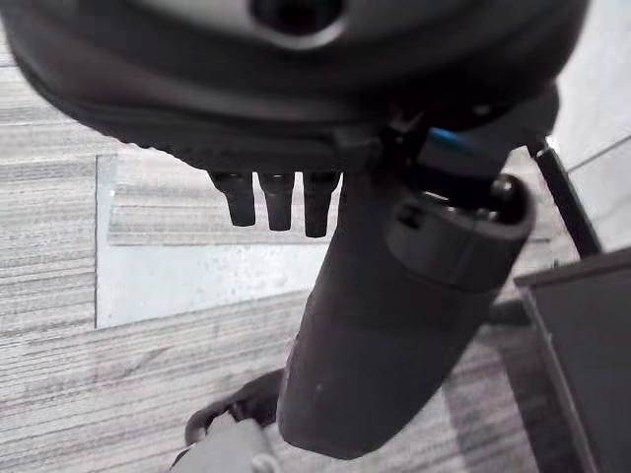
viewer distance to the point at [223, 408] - 47 centimetres
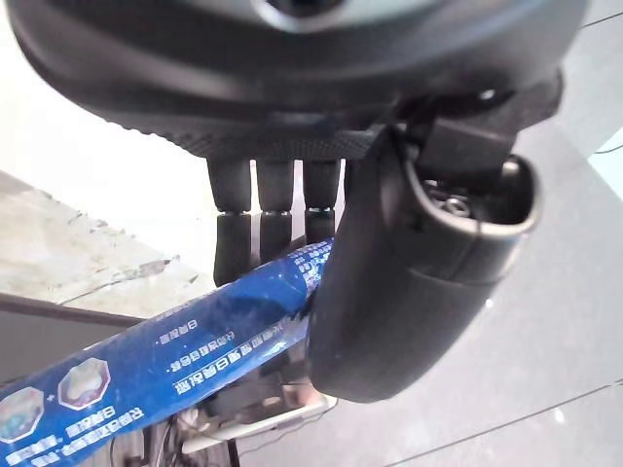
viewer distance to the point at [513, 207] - 5 centimetres
